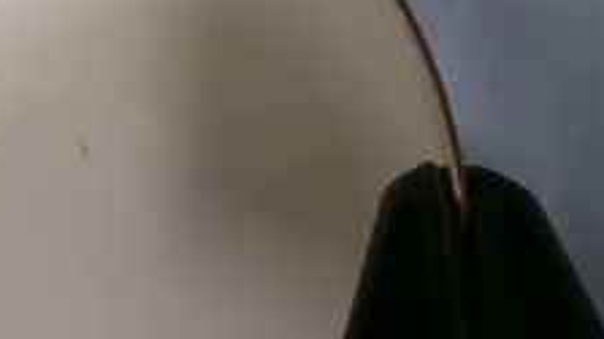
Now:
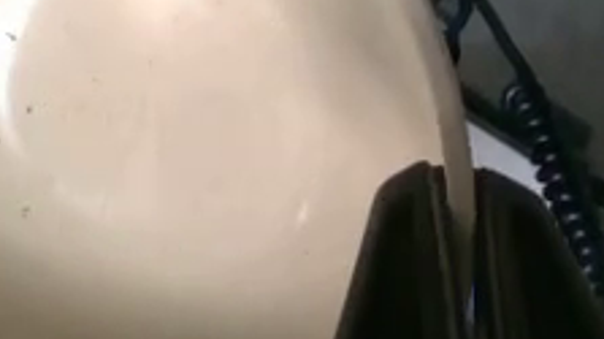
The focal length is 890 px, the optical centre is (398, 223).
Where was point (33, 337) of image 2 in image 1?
out of view
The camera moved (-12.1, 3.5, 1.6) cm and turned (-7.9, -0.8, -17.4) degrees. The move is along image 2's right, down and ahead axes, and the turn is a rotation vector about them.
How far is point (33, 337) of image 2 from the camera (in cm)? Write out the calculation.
Same point in image 1: out of view, so can't triangulate
Estimated depth ≈ 19.0 cm
